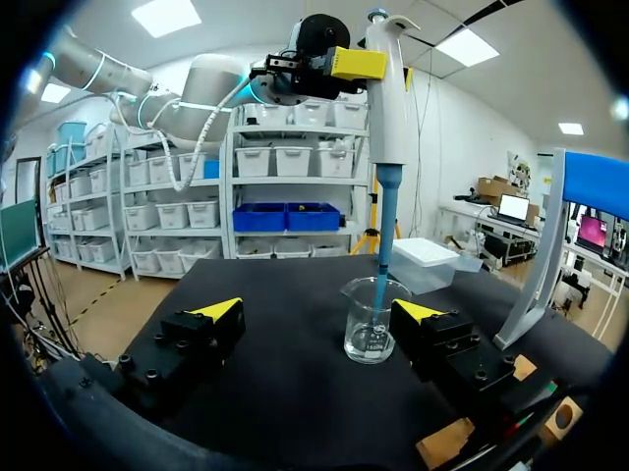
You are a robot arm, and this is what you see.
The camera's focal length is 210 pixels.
How far away does the surface at x=234, y=138 sit from the point where this was shot, in feet?
Answer:
Measured from the camera, the surface at x=234, y=138 is 4.9 feet away.
Which is the closer of the two, the surface at x=491, y=245 or the surface at x=287, y=250?
Answer:
Of the surface at x=491, y=245 and the surface at x=287, y=250, the one in front from the camera's view is the surface at x=491, y=245.
Tell me the distance from the viewpoint to the surface at x=216, y=234. Use feet.
Answer:
The camera sees the surface at x=216, y=234 at a depth of 5.2 feet.
How far off is the surface at x=491, y=245 from the surface at x=263, y=195, in feet?
Answer:
In the real scene, the surface at x=263, y=195 and the surface at x=491, y=245 are separated by 7.2 feet, point to point.
whats closer to the camera the surface at x=333, y=343 or the surface at x=263, y=195
Answer:
Comparing the surface at x=333, y=343 and the surface at x=263, y=195, the smaller distance from the camera belongs to the surface at x=333, y=343.
i need the depth for the surface at x=267, y=317
Use feet.
Answer:
In this image, the depth of the surface at x=267, y=317 is roughly 0.9 feet.
need distance the surface at x=287, y=250 to the surface at x=216, y=234
Use feet.
Answer:
The actual distance between the surface at x=287, y=250 and the surface at x=216, y=234 is close to 2.2 feet.
